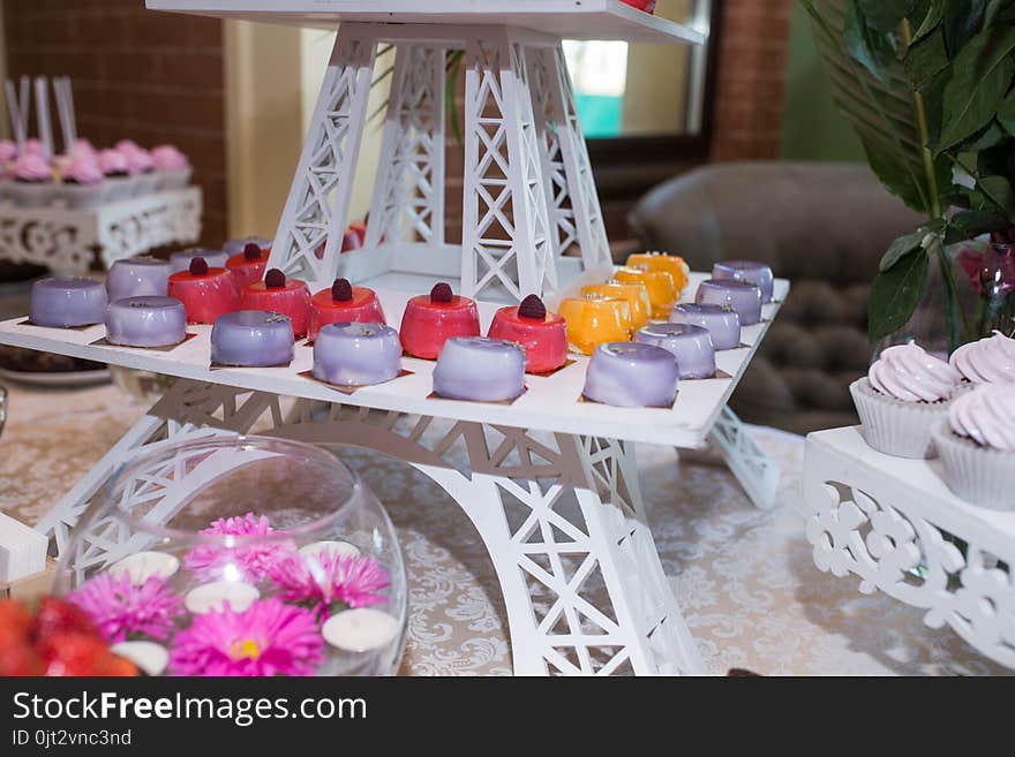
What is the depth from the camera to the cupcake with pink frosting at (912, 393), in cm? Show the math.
Edges: (920, 346), (874, 450)
Real span across the view ≈ 8.4 cm
Apparent span = sqrt((920 - 874)^2 + (450 - 346)^2) = 114 px
Focal length ≈ 1060 px
Depth = focal length * real span / apparent span = 1060 * 8.4 / 114 = 78.1 cm
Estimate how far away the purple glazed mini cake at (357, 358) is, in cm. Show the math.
Edges: (313, 354), (401, 354)
Real span across the view ≈ 6.5 cm
Apparent span = 401 - 313 = 88 px
Depth = focal length * real span / apparent span = 1060 * 6.5 / 88 = 78.3 cm
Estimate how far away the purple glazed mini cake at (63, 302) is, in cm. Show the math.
Edges: (29, 300), (107, 304)
Real span across the view ≈ 6.7 cm
Apparent span = sqrt((107 - 29)^2 + (304 - 300)^2) = 78 px
Depth = focal length * real span / apparent span = 1060 * 6.7 / 78 = 91.1 cm
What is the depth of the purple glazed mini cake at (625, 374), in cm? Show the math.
Edges: (585, 375), (679, 375)
Real span across the view ≈ 6.6 cm
Apparent span = 679 - 585 = 94 px
Depth = focal length * real span / apparent span = 1060 * 6.6 / 94 = 74.4 cm
